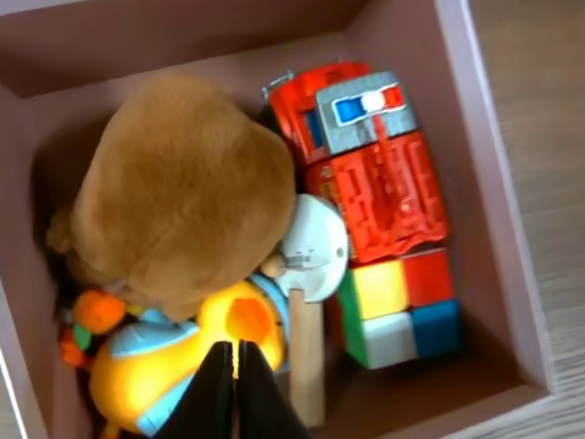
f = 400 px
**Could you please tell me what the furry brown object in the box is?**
A brown plush toy

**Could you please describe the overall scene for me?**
A pinkish box on a wooden-looking surface is filled with assorted toys seen from above. A furry brown toy sits on the left, with a red vehicle and a colourful cube on the right and a bright orange and blue toy below. Dark gripper fingers reach in from the bottom edge.

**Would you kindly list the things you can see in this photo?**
I can see a box holding a brown plush toy, a red toy truck, a multicoloured cube, an orange and blue toy, and a pale round-headed item with a wooden handle, with dark gripper fingers at the bottom edge.

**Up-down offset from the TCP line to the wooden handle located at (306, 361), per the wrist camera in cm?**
down by 6.2

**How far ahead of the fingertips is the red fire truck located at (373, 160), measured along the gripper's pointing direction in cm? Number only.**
8.9

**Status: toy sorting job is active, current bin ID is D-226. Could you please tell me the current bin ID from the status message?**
The current bin ID is D-226.

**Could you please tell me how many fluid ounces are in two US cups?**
There are 16 US fluid ounces in two US cups.

